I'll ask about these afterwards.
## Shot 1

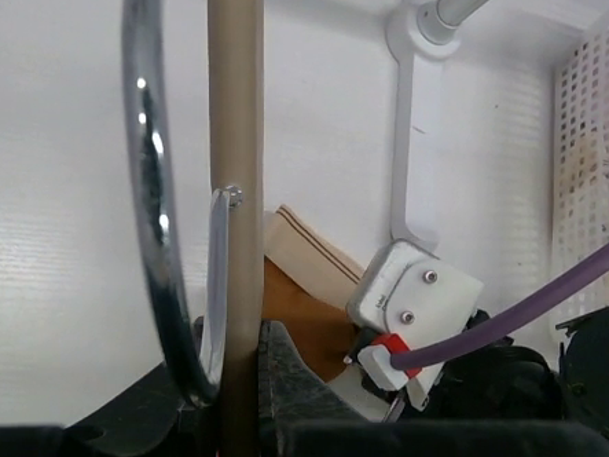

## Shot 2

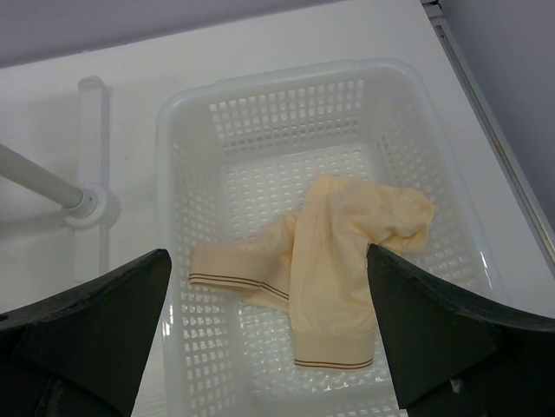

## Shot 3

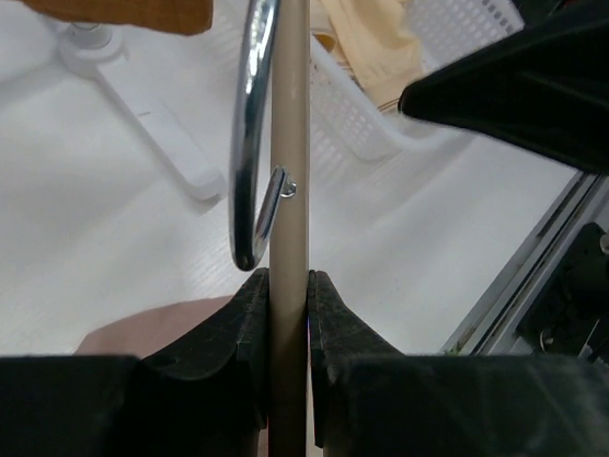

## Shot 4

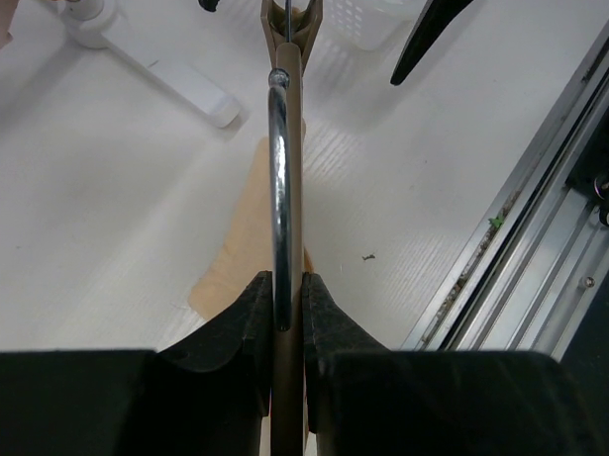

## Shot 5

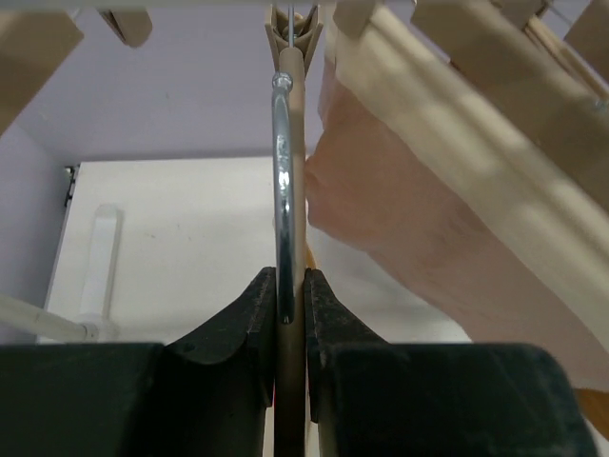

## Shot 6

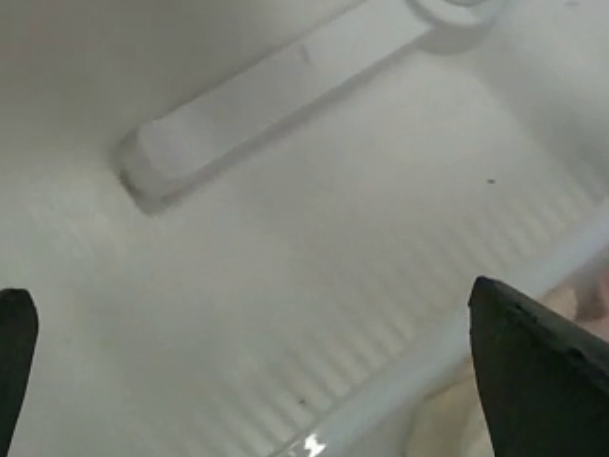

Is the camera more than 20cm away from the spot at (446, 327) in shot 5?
yes
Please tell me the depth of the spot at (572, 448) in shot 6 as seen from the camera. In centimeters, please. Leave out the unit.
10.0
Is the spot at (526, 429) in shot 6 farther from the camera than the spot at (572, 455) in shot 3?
yes
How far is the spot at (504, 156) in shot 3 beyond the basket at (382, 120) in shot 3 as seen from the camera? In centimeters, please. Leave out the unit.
17.9
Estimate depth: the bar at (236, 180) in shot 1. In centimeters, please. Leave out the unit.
11.0
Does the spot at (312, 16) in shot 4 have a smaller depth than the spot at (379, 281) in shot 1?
yes
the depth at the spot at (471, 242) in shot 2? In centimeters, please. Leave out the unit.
27.3
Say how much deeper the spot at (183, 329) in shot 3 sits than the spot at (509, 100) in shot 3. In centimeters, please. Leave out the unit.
22.1
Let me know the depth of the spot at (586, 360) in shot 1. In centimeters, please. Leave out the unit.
19.7
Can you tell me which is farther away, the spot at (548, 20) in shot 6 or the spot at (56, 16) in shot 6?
spot at (548, 20) in shot 6
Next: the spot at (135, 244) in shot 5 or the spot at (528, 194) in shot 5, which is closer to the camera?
spot at (528, 194) in shot 5
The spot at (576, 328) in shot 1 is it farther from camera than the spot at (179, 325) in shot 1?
yes
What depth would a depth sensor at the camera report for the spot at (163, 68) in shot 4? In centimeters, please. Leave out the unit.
37.7
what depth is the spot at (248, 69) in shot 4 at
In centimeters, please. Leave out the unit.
40.3
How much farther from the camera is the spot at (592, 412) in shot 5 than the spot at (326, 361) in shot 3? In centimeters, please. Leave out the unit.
21.9
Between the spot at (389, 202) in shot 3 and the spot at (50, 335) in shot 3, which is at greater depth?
spot at (389, 202) in shot 3
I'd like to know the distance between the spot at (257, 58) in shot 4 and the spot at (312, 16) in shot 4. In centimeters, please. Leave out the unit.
25.2
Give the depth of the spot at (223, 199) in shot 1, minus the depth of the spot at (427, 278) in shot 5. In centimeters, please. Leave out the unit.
-21.3
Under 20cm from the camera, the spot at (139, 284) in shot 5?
no
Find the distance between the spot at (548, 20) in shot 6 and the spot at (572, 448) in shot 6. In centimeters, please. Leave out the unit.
34.5
